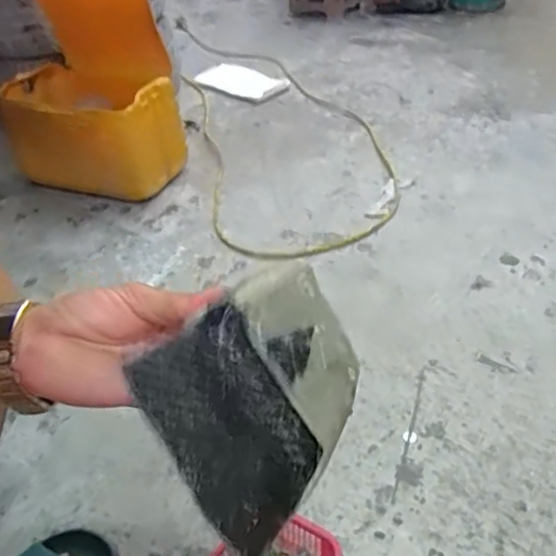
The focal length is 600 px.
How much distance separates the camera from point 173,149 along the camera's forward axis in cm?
145.2

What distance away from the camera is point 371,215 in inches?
53.31

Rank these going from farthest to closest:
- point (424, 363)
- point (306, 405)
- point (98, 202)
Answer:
point (98, 202), point (424, 363), point (306, 405)

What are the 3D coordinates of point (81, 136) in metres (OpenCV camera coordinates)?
(-0.460, -0.331, 1.417)

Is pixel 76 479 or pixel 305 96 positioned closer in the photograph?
pixel 76 479

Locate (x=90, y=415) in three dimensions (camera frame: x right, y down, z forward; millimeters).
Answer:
(-297, 219, 952)

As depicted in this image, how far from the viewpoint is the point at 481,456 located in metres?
0.813

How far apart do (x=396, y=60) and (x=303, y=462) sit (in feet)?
6.904

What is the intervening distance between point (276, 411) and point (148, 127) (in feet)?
3.948

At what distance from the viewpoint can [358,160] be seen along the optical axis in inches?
61.48

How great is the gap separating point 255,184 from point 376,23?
1506 mm

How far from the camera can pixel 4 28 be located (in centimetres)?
168.4

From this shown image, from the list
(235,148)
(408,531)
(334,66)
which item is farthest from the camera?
(334,66)

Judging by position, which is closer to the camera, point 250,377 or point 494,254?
point 250,377

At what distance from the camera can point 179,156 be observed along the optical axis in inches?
58.05

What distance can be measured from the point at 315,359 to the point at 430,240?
989mm

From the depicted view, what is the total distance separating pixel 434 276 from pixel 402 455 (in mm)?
437

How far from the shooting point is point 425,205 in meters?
1.368

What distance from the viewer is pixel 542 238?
3.994 feet

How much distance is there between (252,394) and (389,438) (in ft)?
1.944

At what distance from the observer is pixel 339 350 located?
32.8 cm

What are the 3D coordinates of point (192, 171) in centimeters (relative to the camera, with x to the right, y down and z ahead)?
(-22.7, -28.5, 161.6)

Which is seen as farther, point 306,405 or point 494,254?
point 494,254
